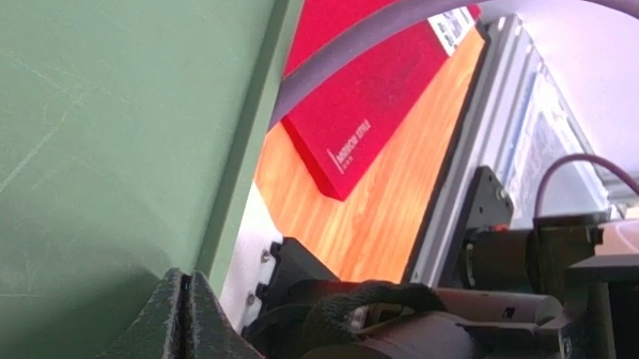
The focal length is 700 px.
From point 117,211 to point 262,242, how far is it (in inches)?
6.38

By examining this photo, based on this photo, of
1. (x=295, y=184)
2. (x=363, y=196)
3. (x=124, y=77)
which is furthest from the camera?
(x=363, y=196)

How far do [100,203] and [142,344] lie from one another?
44 mm

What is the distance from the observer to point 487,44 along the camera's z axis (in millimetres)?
803

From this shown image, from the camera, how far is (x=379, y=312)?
0.277m

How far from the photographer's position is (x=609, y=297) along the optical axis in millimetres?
232

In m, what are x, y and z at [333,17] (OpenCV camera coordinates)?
(0.008, -0.127, 0.564)

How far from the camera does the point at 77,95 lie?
0.134m

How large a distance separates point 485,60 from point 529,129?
97 mm

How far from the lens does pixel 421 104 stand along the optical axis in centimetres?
66.4

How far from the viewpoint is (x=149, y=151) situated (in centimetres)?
14.7

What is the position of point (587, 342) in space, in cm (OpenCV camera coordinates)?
(8.1, 5.1, 23.2)

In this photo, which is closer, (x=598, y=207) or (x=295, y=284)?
(x=295, y=284)

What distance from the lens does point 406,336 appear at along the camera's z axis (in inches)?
8.87

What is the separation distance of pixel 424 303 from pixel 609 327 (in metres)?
0.064

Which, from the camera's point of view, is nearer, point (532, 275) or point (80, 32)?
point (80, 32)

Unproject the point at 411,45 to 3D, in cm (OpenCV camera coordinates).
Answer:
(7.7, -11.7, 63.9)

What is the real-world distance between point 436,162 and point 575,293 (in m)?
0.439

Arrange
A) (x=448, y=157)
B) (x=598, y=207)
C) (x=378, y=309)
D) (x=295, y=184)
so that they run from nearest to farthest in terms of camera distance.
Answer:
(x=378, y=309) < (x=295, y=184) < (x=448, y=157) < (x=598, y=207)

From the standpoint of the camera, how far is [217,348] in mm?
102

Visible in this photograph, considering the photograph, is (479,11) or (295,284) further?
(479,11)

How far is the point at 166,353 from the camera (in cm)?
10.0
